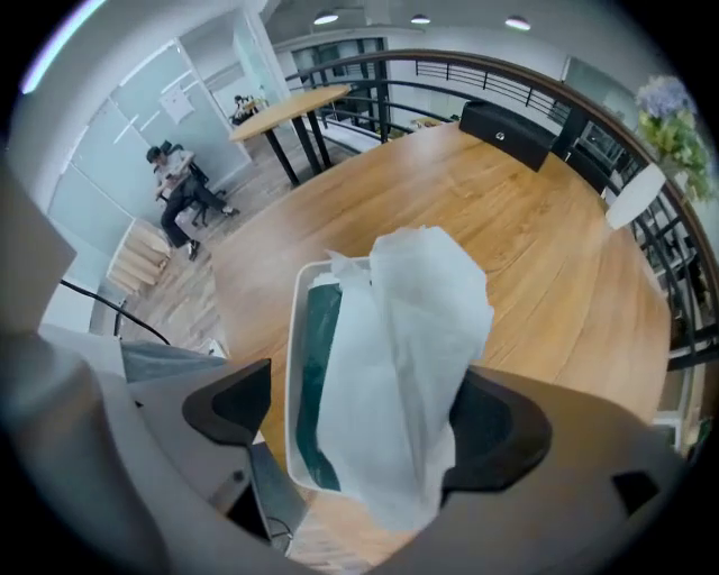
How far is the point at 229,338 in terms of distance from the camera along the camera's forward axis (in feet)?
0.779

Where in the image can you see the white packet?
[404,337]

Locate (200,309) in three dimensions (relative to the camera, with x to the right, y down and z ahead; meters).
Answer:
(-1.533, 0.260, 1.316)

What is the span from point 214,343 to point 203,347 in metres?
0.159

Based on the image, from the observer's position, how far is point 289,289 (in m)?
0.250

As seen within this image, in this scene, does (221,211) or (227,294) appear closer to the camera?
(227,294)

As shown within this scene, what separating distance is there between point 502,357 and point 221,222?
2553 mm

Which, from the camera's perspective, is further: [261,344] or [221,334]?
[221,334]

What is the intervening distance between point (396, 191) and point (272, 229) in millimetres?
248

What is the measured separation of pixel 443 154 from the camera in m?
0.311

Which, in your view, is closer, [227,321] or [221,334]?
[227,321]

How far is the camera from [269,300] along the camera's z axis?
0.250 m

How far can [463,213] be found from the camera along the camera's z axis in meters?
0.243

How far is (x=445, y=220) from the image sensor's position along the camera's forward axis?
244 millimetres

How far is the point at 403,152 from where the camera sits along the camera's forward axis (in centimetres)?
33.3

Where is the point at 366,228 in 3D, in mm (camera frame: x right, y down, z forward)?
(17, -88, 265)

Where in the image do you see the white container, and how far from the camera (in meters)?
(294,382), 0.152 meters

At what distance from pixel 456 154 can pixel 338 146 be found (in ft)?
6.914

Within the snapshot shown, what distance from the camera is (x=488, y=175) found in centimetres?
26.7
